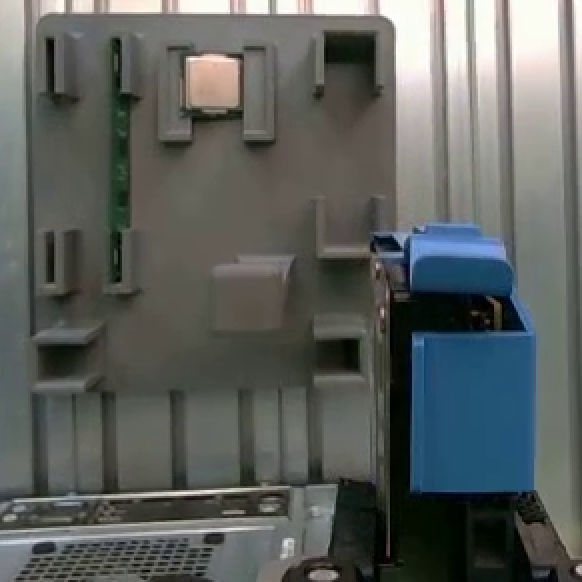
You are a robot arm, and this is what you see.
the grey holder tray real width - 8.1 inches
